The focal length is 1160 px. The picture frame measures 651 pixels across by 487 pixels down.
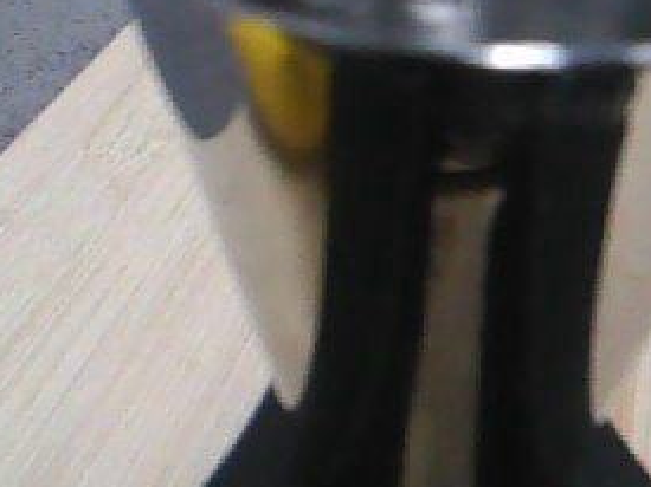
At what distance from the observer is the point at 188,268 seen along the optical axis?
0.24 m

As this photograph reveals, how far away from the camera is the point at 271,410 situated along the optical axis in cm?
9.6

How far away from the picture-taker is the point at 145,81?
30.3cm

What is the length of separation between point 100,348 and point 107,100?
0.09 meters

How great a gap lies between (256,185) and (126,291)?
0.17m

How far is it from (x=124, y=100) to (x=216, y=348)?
95mm

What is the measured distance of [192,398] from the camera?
0.711 ft

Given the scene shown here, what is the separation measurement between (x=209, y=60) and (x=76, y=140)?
225mm

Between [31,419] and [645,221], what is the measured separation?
16.7 cm

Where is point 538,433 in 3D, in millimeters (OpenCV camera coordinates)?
(14, 12, 77)

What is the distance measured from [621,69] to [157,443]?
0.16 meters

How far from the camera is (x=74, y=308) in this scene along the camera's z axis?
0.24 metres

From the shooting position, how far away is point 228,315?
0.23 m

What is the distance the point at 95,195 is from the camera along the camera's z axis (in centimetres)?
26.6

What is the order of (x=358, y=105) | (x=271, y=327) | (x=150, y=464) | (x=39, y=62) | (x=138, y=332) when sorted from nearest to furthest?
1. (x=358, y=105)
2. (x=271, y=327)
3. (x=150, y=464)
4. (x=138, y=332)
5. (x=39, y=62)

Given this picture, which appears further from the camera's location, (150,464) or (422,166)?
(150,464)

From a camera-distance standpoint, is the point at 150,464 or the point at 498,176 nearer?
the point at 498,176

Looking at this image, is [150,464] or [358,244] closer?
[358,244]

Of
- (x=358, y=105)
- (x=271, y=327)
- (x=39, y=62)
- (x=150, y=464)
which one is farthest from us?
(x=39, y=62)

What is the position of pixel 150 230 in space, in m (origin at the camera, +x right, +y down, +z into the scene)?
(-0.037, -0.003, 0.255)

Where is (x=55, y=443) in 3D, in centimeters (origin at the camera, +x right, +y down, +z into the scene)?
(-4.6, 3.4, 21.1)

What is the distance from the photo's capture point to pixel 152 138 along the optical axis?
0.28 m

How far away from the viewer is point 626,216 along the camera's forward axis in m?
0.07
